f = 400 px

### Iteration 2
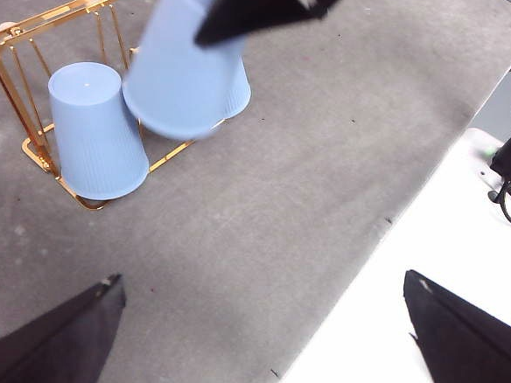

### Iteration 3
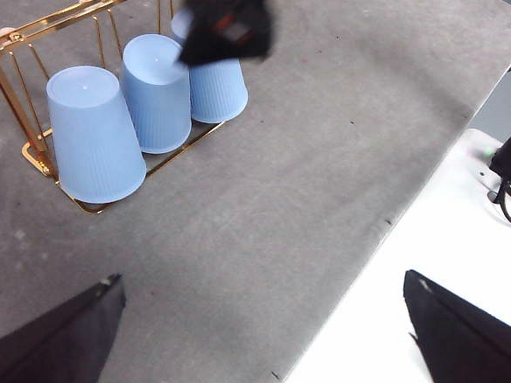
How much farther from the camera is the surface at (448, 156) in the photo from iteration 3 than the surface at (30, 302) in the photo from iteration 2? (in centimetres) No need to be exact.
17

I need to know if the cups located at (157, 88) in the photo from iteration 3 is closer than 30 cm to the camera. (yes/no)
No

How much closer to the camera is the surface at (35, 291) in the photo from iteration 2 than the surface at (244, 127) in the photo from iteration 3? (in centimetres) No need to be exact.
15

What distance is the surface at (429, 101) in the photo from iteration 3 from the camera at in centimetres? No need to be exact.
61

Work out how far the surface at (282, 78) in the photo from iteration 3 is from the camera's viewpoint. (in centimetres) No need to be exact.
59

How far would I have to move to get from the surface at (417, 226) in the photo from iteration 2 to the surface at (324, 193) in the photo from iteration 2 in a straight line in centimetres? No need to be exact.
12

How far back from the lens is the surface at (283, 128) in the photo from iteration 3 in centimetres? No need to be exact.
54

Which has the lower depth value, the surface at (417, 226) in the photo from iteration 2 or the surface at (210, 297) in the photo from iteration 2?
surface at (210, 297) in the photo from iteration 2

